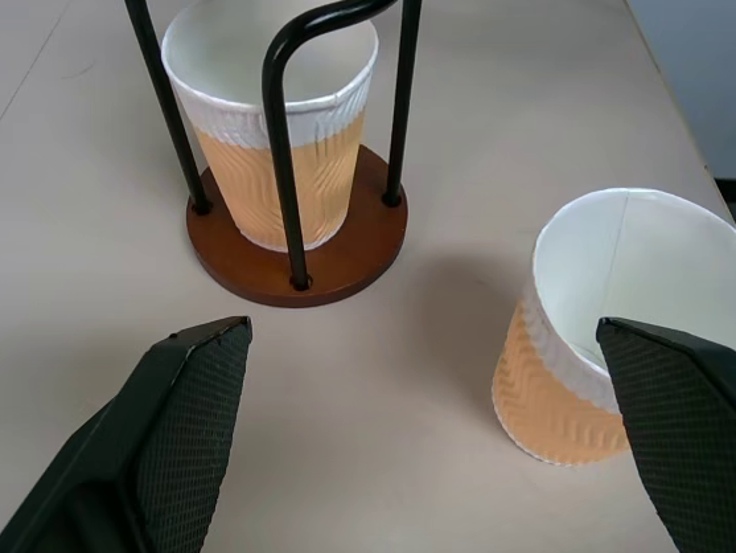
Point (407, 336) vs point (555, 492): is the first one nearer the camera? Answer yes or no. no
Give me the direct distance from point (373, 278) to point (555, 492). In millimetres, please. 112 mm
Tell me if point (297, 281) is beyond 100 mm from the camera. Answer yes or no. yes
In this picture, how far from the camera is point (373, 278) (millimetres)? 232 mm
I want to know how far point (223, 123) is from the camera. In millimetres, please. 165 mm
